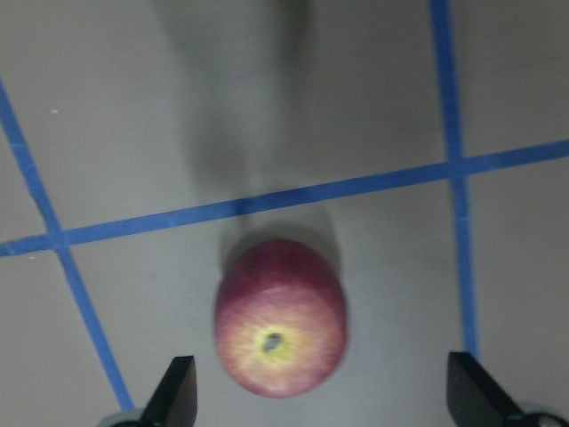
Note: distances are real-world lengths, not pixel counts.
How far is it from the spot at (56,186) over to the spot at (385,35)? Roughly is fine. Answer: approx 19 centimetres
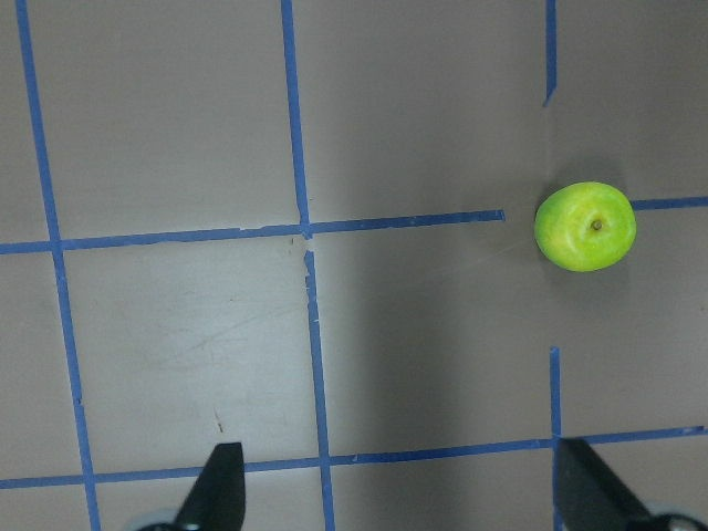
How far is it from the spot at (100,121) over to the spot at (205,500)? Roughly is fine. Answer: approx 46 centimetres
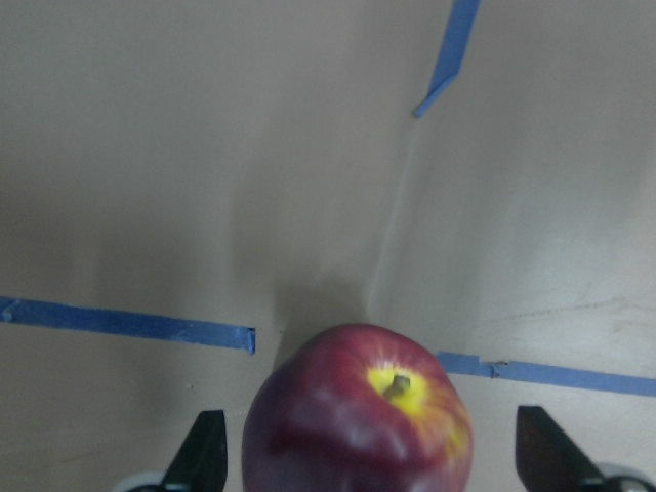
How far is it from the spot at (484,462) over to the spot at (203,392)? Roughly is fine. Answer: approx 14 centimetres
